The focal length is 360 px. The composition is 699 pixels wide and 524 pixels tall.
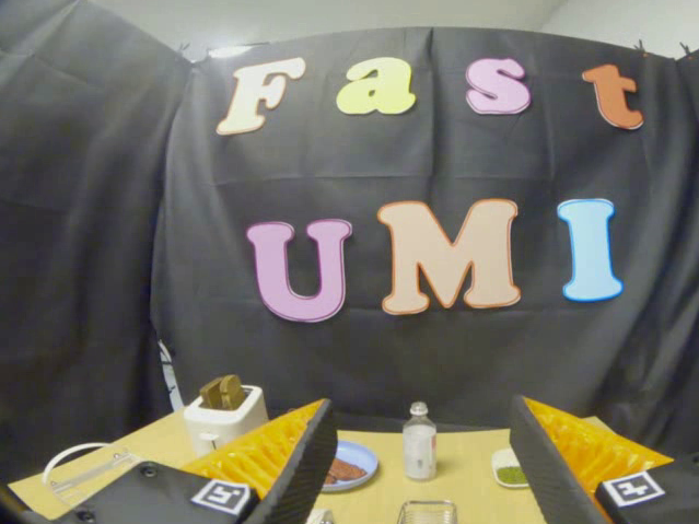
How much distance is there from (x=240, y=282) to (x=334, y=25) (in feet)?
7.489

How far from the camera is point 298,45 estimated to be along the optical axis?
1047mm

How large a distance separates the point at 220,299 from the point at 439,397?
0.683m

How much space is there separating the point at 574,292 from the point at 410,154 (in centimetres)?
60.2

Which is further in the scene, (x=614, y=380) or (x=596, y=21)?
(x=596, y=21)

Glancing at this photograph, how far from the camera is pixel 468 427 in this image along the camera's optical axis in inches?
31.75

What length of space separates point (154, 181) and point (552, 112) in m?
1.306

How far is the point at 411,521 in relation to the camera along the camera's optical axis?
0.371 metres

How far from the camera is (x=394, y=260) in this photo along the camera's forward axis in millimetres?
893

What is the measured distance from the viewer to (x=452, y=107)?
2.948ft

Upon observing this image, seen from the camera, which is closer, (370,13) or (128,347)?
(128,347)

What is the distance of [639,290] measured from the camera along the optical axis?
2.313ft

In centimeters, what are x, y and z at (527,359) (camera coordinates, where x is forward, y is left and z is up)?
(78.7, -43.6, -28.5)

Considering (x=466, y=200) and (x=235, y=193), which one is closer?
(x=466, y=200)

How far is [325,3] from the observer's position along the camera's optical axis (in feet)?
5.988

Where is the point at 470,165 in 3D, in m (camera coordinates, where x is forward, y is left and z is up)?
(0.876, -0.311, 0.295)

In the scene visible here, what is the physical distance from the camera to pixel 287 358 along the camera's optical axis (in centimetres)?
94.2

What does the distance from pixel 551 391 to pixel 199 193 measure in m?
1.206

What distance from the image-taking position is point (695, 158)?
0.664 m

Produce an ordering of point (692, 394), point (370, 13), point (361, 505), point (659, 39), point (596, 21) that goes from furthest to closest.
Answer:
point (370, 13) → point (596, 21) → point (659, 39) → point (692, 394) → point (361, 505)

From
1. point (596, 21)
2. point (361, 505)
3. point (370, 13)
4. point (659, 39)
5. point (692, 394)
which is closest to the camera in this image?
point (361, 505)

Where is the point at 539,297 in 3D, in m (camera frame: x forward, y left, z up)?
(0.797, -0.469, -0.102)

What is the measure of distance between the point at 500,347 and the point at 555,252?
315mm
